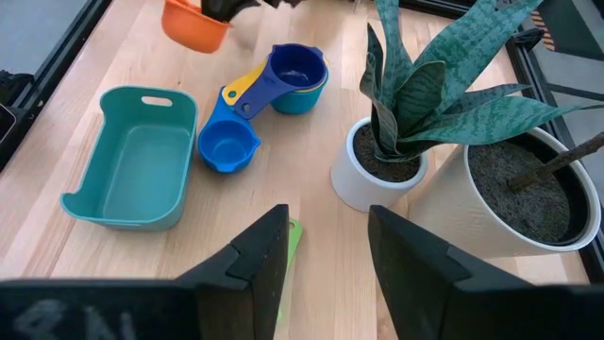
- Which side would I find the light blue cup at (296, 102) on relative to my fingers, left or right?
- left
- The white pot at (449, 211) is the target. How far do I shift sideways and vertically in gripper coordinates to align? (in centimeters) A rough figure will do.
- 14 centimeters right and 9 centimeters down
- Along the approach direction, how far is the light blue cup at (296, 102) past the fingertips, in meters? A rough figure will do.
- 0.31 meters
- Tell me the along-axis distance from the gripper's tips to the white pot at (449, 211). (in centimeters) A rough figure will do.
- 17 centimeters
